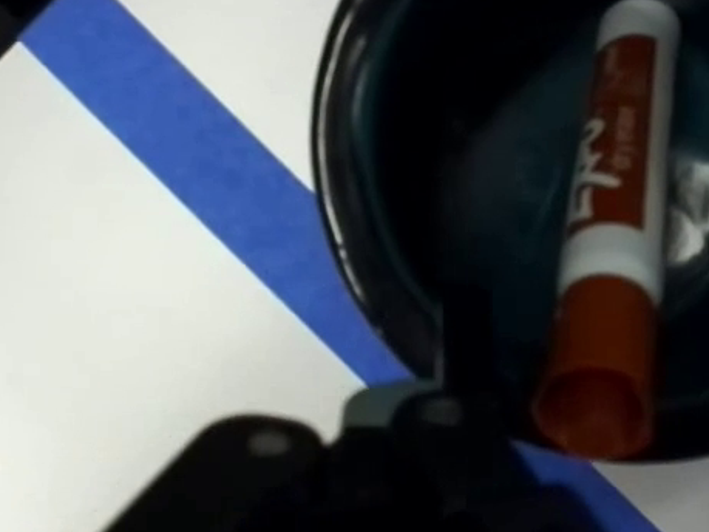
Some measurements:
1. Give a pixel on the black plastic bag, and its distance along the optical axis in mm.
I don't see any black plastic bag in this image.
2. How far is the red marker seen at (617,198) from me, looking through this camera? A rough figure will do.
It's about 187 millimetres away.
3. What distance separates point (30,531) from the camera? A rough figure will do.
Roughly 273 millimetres.
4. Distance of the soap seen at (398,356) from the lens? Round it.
This photo doesn't show any soap.
